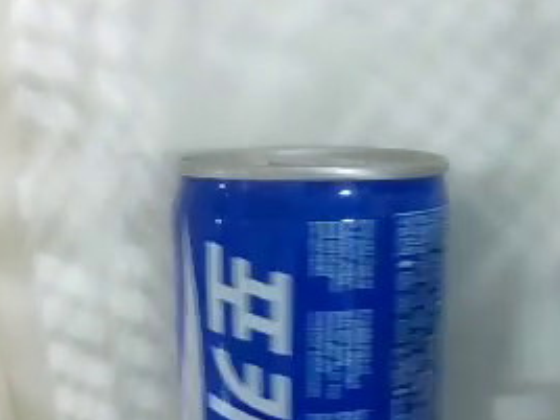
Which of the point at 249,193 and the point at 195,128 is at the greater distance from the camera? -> point at 195,128
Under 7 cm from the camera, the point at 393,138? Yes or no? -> no
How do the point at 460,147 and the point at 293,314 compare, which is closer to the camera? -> point at 293,314
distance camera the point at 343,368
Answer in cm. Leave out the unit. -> 11.5
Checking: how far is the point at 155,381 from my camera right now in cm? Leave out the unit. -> 17.7
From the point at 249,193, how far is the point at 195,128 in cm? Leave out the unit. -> 5.7
